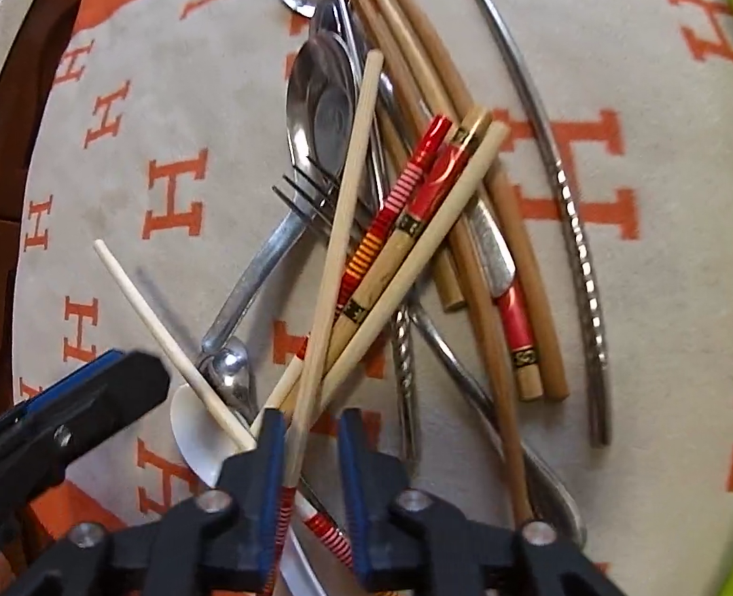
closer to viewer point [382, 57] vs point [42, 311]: point [382, 57]
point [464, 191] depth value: 11.4cm
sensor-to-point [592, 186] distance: 11.5cm
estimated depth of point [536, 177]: 12.3cm
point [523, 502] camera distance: 11.1cm
